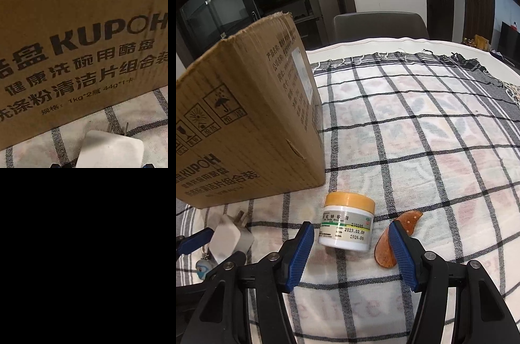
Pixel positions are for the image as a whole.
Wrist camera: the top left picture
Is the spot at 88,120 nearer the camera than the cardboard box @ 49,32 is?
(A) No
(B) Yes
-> A
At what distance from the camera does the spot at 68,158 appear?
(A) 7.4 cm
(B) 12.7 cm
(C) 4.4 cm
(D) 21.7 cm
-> B
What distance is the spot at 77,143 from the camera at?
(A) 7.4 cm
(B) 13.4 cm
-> B
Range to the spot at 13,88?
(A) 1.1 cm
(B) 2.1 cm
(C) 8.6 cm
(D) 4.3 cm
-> C
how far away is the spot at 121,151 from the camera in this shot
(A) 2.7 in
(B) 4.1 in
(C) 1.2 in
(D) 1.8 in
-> B
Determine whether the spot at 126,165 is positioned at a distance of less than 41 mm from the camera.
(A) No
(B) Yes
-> A
